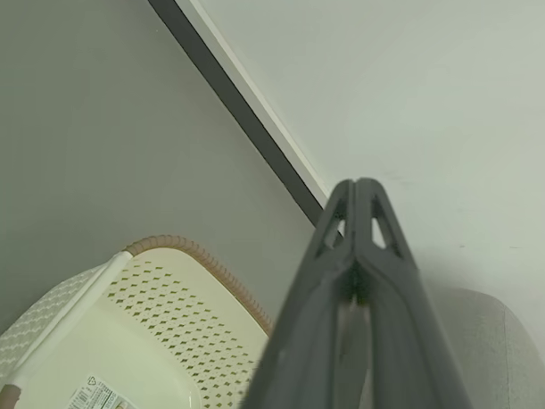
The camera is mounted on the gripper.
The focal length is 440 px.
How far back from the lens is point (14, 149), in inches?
approximately 18.0 in
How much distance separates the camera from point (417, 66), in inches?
approximately 21.4 in
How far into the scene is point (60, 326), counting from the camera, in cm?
approximately 33.8 cm
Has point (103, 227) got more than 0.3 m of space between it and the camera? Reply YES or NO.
YES
